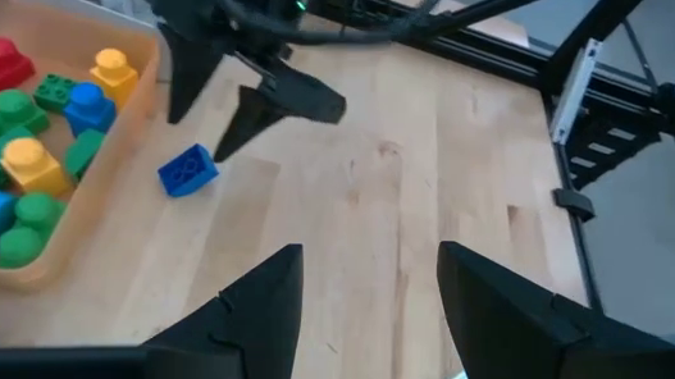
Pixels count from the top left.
What's farther from the viewpoint: the point at (x=510, y=123) or the point at (x=196, y=177)? The point at (x=510, y=123)
Okay, the point at (x=445, y=99) versus the point at (x=81, y=202): which one's closer to the camera? The point at (x=81, y=202)
Which object lies further away from the lens, the point at (x=213, y=325) or the point at (x=115, y=255)? The point at (x=115, y=255)
Find the real distance, not the image one, between the point at (x=115, y=255) and the point at (x=661, y=225). 229.4cm
How far does the camera sit from the point at (x=661, y=225)? 191.4cm
Measure the straight-line distance from the point at (x=196, y=177) to the point at (x=213, y=325). 34.4cm
